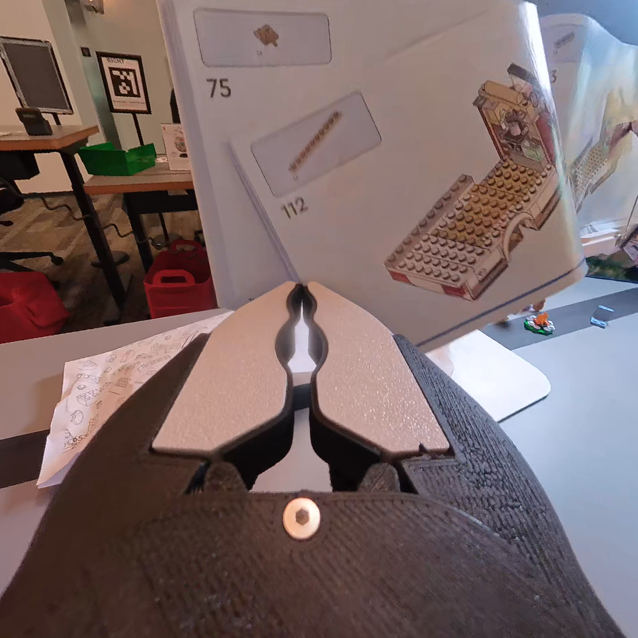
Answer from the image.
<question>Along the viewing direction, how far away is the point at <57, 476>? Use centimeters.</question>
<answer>around 21.9 cm</answer>
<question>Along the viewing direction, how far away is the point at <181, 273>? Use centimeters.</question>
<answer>around 140.1 cm</answer>
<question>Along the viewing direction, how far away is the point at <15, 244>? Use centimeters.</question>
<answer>around 235.1 cm</answer>
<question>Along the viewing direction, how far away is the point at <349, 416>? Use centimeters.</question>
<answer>around 7.2 cm</answer>
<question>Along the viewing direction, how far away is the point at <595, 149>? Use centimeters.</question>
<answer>around 22.3 cm</answer>
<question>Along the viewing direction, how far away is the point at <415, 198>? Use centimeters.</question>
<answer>around 14.5 cm</answer>
